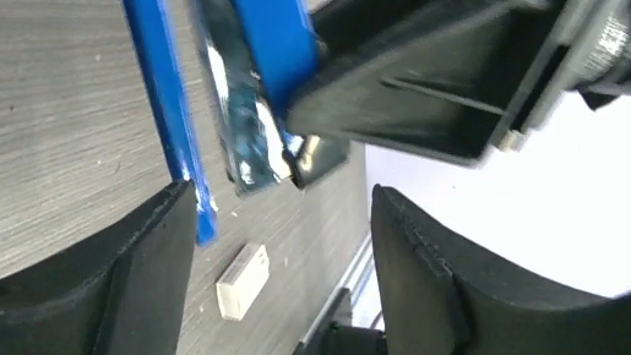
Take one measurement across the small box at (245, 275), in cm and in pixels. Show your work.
Physical size ≈ 6.0 cm
Endpoints: (220, 314), (264, 247)
Apparent size = √((264 - 220)² + (314 - 247)²) = 80 px
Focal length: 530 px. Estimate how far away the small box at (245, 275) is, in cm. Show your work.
Distance = focal length · physical size / apparent size = 530 · 6.0 / 80 = 39.8 cm
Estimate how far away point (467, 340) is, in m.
0.068
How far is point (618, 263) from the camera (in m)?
0.761
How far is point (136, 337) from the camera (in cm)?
9.1
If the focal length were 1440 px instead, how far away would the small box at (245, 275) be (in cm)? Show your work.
Distance = focal length · physical size / apparent size = 1440 · 6.0 / 80 = 108.0 cm
